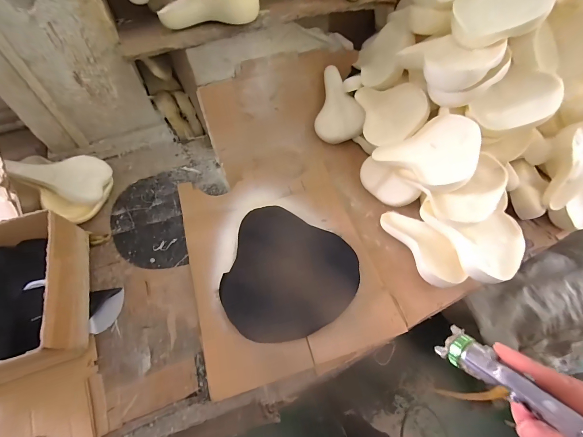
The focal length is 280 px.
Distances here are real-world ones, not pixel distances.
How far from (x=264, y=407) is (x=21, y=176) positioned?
877mm

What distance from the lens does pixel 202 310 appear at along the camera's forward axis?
2.295 ft

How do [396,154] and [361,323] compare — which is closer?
[361,323]

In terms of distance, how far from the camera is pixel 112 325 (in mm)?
675

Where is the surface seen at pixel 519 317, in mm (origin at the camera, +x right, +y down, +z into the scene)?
(837, 363, 1009)

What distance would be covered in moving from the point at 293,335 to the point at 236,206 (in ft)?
1.345

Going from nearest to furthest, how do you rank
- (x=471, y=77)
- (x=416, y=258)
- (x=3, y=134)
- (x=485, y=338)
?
(x=471, y=77), (x=416, y=258), (x=3, y=134), (x=485, y=338)

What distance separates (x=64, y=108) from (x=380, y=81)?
966mm

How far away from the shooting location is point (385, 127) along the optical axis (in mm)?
823

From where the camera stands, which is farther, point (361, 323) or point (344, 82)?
point (344, 82)

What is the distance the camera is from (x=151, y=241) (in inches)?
31.57

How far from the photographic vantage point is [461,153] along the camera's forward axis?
2.228ft

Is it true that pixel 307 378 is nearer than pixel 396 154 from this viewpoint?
Yes

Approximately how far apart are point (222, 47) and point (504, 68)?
0.742 meters

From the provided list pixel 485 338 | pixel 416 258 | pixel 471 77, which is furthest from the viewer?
pixel 485 338

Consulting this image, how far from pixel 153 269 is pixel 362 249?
585 mm

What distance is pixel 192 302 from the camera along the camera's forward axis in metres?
0.709

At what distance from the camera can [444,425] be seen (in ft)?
3.858

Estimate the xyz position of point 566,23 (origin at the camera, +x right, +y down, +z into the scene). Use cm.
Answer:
(78.4, -55.7, 78.5)

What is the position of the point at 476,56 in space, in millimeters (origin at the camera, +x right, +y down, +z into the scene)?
(440, -386, 655)

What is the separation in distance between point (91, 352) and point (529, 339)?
4.663 feet

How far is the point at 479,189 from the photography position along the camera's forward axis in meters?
0.697

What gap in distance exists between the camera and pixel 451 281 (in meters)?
0.699
